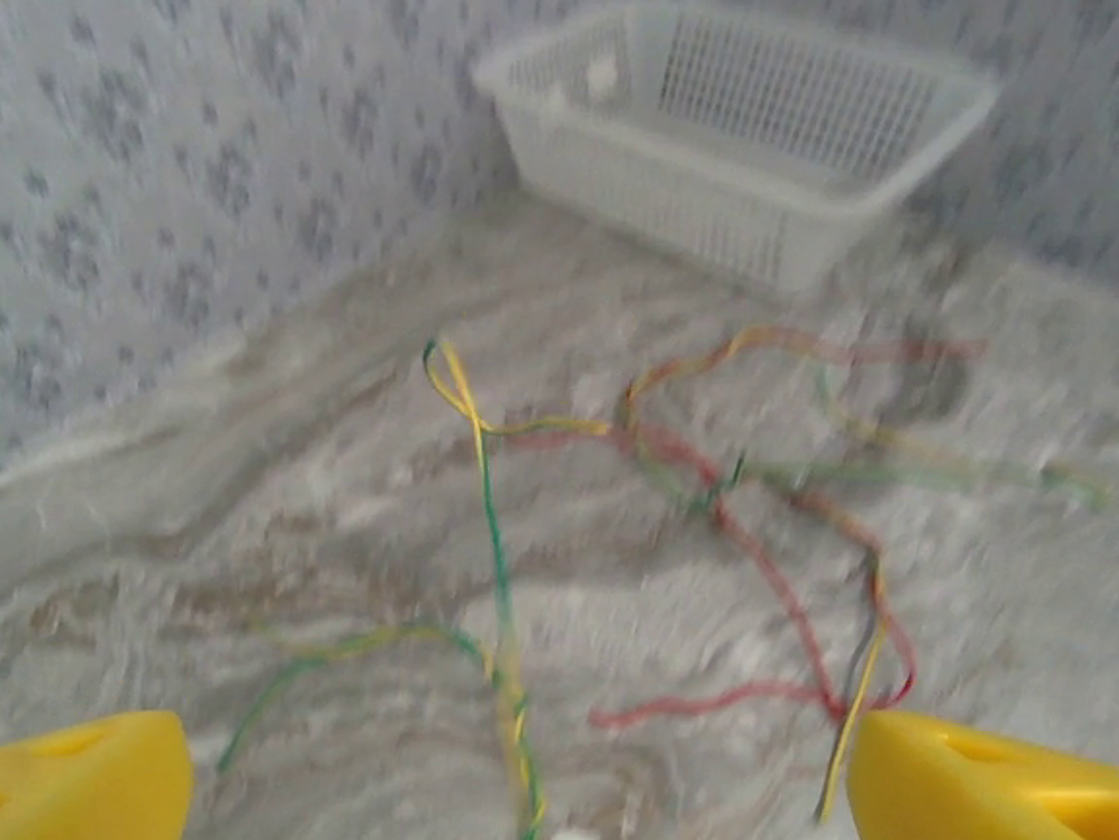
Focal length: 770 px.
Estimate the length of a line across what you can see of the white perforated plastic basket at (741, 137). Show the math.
Physical size ≈ 33.5 cm
Edges: (476, 78), (913, 186)
Size in the image = √((913 − 476)² + (186 − 78)²) = 450 px
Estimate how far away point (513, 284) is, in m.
0.600
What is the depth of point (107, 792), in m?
0.077
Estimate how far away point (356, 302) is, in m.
0.591
